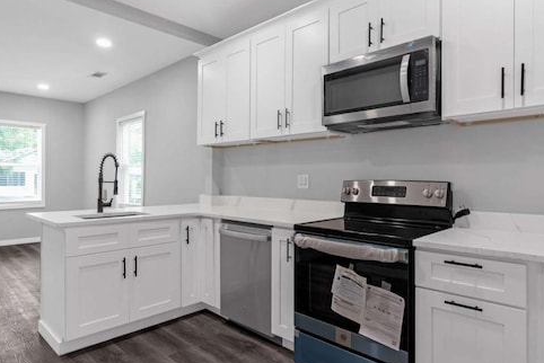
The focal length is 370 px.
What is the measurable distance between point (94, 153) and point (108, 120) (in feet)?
2.85

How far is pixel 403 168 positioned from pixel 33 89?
6.11 metres

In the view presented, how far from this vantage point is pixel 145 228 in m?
2.81

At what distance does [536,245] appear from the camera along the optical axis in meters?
1.73

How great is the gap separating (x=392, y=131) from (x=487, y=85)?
0.77 m

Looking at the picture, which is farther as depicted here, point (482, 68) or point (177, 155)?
point (177, 155)

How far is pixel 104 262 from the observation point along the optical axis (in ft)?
8.39

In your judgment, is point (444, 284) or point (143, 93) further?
point (143, 93)

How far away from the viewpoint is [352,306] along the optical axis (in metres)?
2.02

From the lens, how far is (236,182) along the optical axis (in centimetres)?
386

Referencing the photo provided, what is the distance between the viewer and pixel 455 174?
2.37m

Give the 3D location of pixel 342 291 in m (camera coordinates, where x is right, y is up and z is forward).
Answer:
(0.39, -0.61, 2.07)

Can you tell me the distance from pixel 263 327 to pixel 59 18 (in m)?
3.24

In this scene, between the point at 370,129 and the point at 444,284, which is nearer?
the point at 444,284

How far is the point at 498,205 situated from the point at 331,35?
1.53 metres

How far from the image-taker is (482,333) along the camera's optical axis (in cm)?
168

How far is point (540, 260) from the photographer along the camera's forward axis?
1.53 metres

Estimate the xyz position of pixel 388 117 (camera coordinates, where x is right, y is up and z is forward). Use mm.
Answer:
(703, 386, 2246)

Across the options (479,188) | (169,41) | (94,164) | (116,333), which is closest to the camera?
(479,188)

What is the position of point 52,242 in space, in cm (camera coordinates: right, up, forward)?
(-156, -44, 256)

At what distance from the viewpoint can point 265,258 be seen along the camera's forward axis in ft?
8.52

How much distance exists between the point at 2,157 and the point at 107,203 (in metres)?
4.66

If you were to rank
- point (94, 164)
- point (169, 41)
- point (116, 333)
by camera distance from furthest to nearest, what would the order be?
point (94, 164) > point (169, 41) > point (116, 333)
